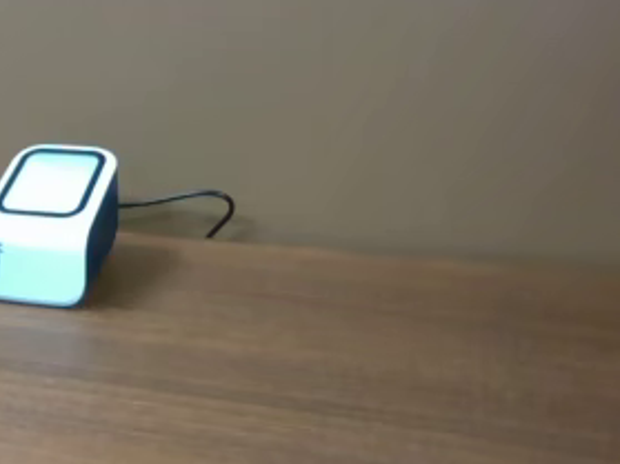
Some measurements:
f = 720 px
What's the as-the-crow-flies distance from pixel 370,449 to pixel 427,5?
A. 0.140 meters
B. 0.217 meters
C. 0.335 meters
C.
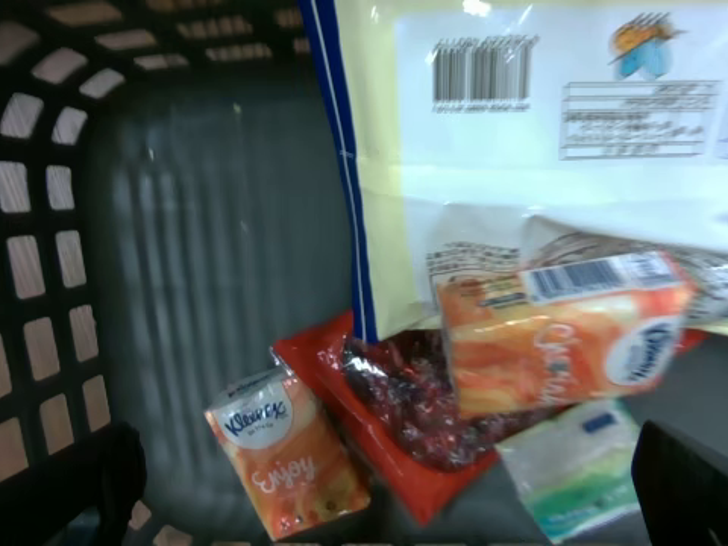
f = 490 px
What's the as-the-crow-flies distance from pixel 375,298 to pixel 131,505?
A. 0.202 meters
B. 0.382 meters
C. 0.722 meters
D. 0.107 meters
D.
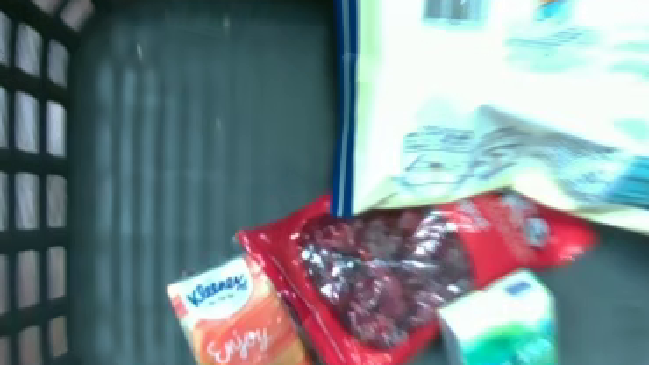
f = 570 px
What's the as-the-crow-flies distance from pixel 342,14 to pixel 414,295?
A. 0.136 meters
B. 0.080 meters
A.
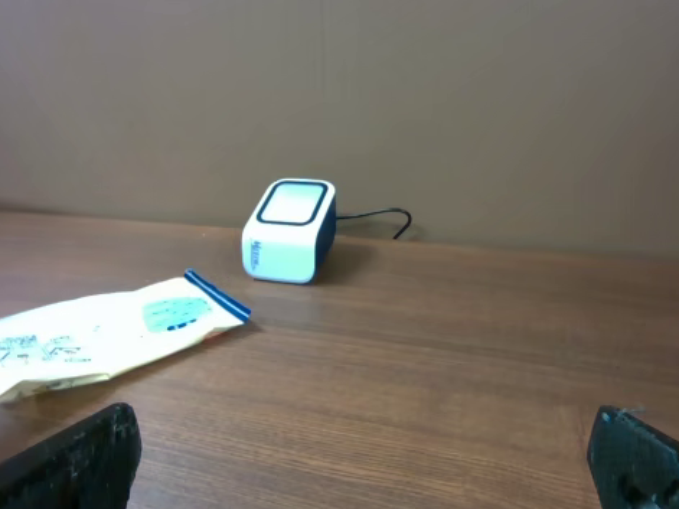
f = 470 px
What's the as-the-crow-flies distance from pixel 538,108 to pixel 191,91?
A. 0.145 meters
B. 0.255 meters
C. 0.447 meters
C.
